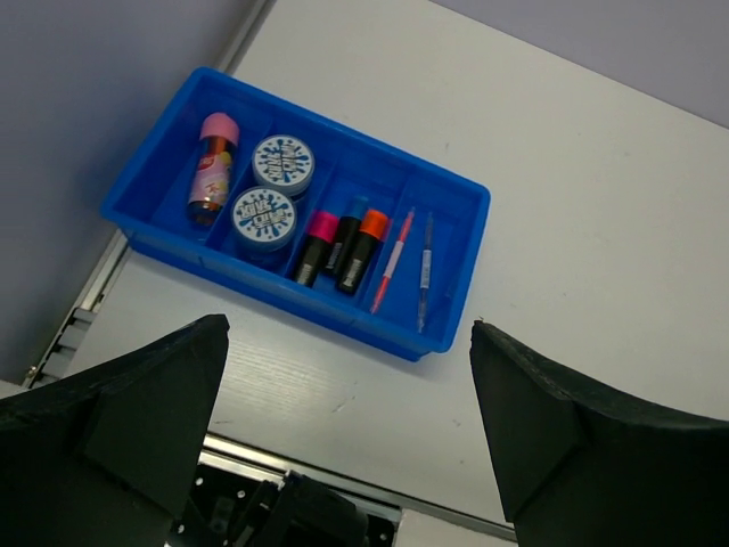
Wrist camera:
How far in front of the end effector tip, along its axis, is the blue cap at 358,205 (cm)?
Looks like 31.2 cm.
